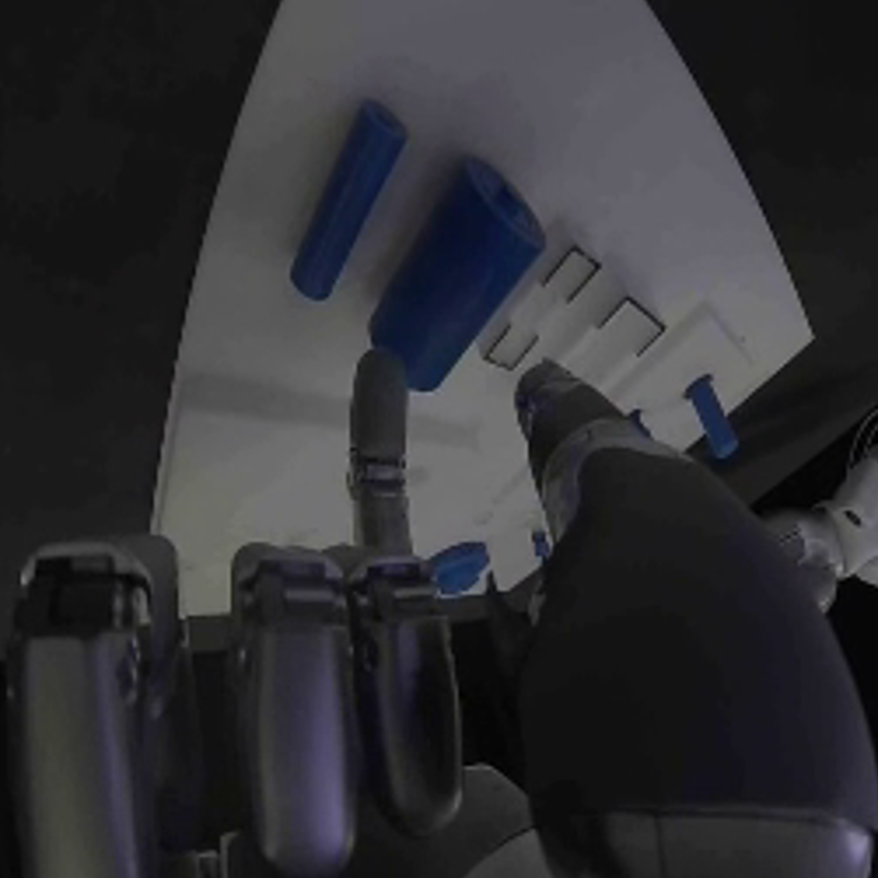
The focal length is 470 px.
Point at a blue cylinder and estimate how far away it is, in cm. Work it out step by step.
Position in the image: (480, 239)
Edges: (409, 252), (499, 306)
Size in pixels = √((499 − 409)² + (306 − 252)²) = 105 px
Real size ≈ 2.9 cm
Distance = focal length × real size / size in pixels = 470 × 2.9 / 105 = 13.0 cm
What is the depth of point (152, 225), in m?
0.111
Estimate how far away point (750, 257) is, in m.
0.195
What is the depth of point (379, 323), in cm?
14.6
